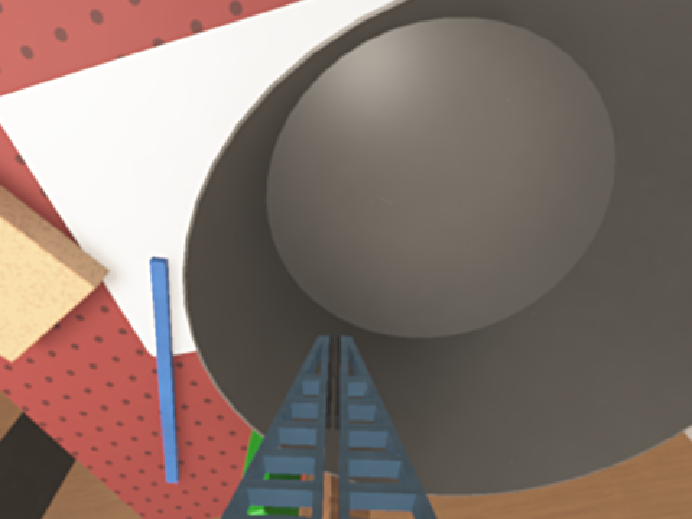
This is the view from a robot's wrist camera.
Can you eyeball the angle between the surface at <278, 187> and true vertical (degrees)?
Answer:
90
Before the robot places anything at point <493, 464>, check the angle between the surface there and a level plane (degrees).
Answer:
83
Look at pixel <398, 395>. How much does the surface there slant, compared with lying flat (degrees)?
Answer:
82
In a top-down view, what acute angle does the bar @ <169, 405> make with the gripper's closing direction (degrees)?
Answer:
82
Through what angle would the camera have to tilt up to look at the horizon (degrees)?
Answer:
58
